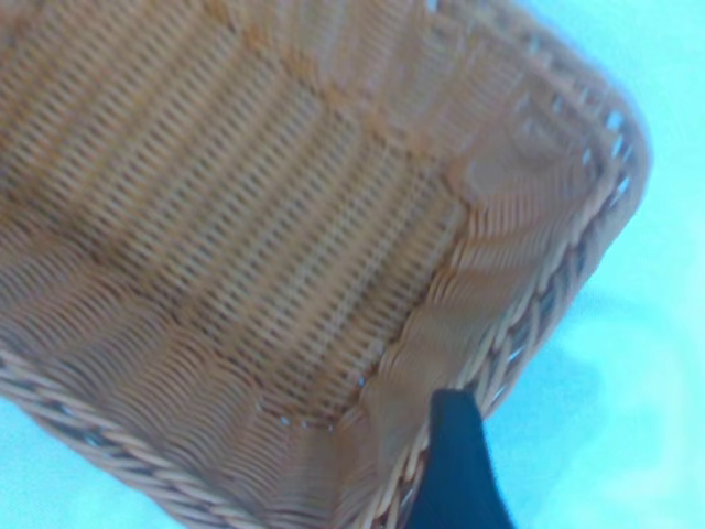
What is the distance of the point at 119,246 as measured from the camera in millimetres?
302

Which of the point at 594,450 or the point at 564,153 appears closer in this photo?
the point at 564,153

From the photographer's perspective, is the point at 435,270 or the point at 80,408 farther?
the point at 435,270

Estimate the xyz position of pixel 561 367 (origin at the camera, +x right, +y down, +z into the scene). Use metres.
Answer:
(0.100, 0.045, 0.313)

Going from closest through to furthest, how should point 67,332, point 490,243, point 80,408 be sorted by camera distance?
1. point 80,408
2. point 67,332
3. point 490,243

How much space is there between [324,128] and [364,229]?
0.167ft

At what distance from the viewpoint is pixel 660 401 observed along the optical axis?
1.021 ft

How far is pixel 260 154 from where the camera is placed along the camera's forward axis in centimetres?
30.9

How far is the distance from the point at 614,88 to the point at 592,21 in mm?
113

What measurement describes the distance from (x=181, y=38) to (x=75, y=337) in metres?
0.14

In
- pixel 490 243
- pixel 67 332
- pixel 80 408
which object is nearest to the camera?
pixel 80 408

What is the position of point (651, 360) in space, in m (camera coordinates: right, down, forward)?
(0.141, 0.042, 0.312)

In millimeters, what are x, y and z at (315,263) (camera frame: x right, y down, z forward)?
(-14, -3, 308)

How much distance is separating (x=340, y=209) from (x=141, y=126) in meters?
0.10

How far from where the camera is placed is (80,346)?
251 mm

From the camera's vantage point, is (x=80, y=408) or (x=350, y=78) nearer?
(x=80, y=408)

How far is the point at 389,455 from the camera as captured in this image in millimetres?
227

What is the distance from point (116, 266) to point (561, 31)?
233 mm

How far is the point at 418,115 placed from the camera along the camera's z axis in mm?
284

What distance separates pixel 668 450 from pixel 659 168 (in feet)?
0.43

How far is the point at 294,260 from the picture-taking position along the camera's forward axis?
307 mm

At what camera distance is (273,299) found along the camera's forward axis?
305 millimetres

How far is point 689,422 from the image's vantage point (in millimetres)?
311
